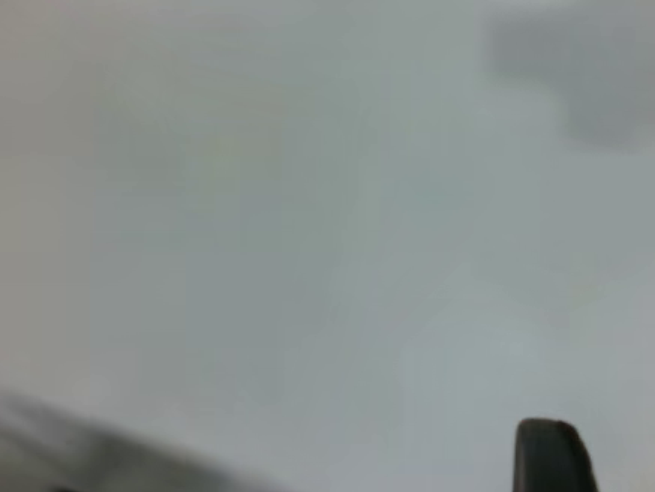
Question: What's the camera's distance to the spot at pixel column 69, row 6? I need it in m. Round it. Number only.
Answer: 0.34

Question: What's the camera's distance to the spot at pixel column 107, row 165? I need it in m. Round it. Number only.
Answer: 0.36

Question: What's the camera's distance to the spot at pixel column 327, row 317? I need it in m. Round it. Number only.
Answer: 0.36

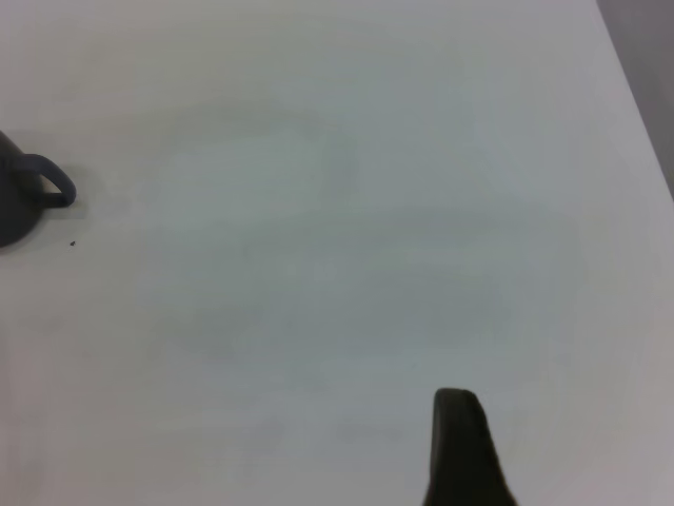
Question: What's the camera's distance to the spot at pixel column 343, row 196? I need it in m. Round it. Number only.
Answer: 0.58

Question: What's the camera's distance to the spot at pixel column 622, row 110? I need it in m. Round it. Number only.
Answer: 0.62

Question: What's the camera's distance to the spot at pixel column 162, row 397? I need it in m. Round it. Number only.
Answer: 0.49

